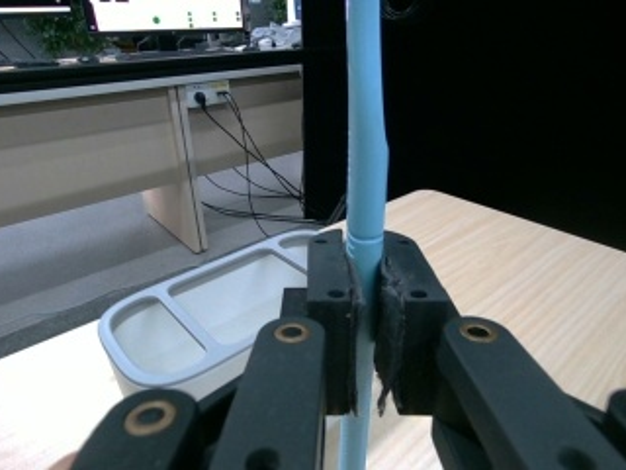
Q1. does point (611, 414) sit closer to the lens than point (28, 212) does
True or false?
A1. true

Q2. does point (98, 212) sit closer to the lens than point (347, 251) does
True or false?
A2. false

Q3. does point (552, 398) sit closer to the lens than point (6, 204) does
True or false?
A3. true

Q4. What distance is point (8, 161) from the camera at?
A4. 1.25 m

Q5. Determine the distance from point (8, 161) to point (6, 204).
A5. 0.14 m

